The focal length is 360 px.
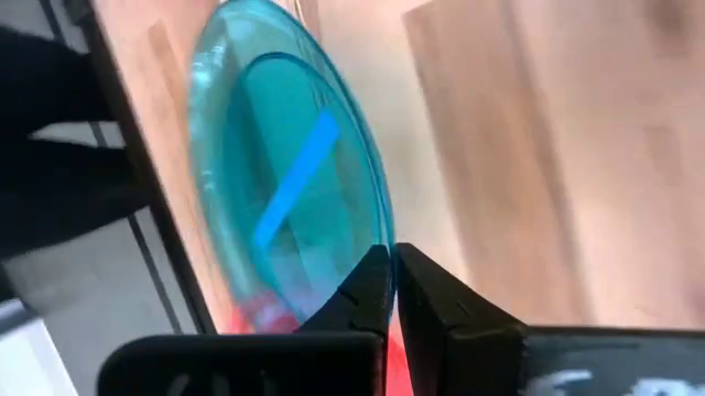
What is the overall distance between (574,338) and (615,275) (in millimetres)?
127

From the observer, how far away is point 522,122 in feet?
0.441

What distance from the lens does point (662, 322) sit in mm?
132

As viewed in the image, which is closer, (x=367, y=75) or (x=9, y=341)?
(x=367, y=75)

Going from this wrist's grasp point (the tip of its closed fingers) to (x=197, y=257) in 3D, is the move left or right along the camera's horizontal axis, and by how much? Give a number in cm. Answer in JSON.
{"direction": "left", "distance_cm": 11.8}

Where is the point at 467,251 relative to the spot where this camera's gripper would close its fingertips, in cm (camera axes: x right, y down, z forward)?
(3.7, 0.5, 4.8)

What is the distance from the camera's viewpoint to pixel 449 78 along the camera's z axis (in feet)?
0.464

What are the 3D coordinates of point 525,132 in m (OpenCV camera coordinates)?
(0.063, -0.025, 0.135)

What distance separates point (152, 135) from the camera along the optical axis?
0.226m

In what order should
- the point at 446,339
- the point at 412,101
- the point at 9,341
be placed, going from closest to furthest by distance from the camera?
the point at 446,339 → the point at 412,101 → the point at 9,341

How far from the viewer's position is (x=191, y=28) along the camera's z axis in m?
0.189

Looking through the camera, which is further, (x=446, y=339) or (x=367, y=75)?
(x=367, y=75)

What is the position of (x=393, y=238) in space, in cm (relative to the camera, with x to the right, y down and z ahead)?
(1.6, 1.9, 17.1)

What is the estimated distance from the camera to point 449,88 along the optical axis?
0.467 feet

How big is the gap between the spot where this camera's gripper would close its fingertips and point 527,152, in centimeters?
7.1

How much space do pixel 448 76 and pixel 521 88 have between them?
2.8 cm

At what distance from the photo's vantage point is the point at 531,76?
0.129 meters

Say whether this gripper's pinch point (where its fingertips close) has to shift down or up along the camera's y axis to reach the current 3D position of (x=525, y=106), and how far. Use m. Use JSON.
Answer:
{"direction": "up", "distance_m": 0.053}

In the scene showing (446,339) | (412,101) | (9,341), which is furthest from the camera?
(9,341)

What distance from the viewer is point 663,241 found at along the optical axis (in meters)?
0.126

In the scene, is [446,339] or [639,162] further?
[639,162]

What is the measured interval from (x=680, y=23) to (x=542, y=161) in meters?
0.056

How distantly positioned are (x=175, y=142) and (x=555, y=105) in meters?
0.204

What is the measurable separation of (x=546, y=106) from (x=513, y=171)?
1.04 inches

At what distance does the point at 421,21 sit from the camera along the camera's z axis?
14.0cm

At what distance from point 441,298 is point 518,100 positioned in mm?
96

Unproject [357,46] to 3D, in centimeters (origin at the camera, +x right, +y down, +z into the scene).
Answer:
(-0.1, -6.6, 15.4)
